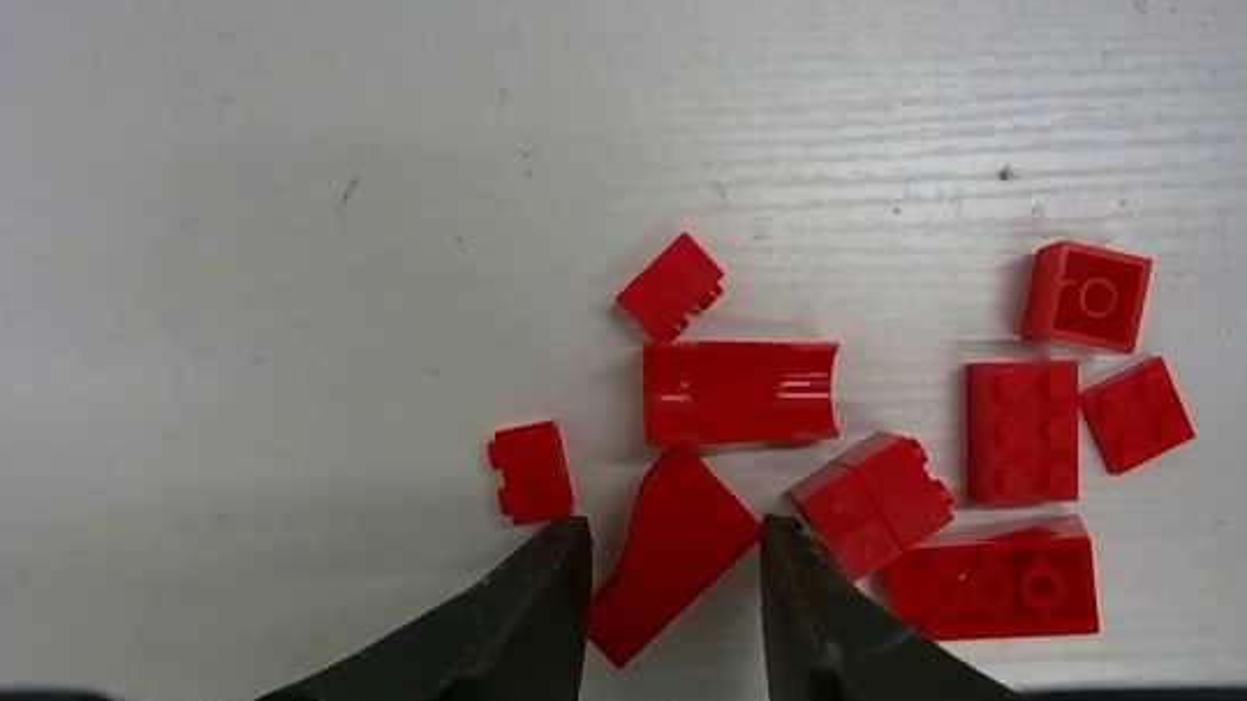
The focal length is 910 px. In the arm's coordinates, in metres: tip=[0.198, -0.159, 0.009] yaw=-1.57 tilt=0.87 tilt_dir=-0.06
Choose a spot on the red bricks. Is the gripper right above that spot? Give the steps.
Red bricks: pixel (741, 389)
Going straight down, the gripper lands at: (686, 532)
Offset right in the image ≈ 0.009 m
Offset up in the image ≈ 0.024 m
Image right, in the arm's axes = (cos(yaw), sin(yaw)) = (cos(-1.57), sin(-1.57)) = (0.001, -1.000)
Image up, in the arm's axes = (-sin(yaw), cos(yaw)) = (1.000, 0.001)
Move = offset right * image right + offset up * image up = 0.009 * (0.001, -1.000) + 0.024 * (1.000, 0.001) = (0.024, -0.009) m
Goal = tip + move = (0.198, -0.159) + (0.024, -0.009) = (0.222, -0.168) m
Length of the move = sqrt(0.024^2 + (-0.009)^2) = 0.026 m
Lined up (within 0.02 m)? 0.026 >= 0.02, so no
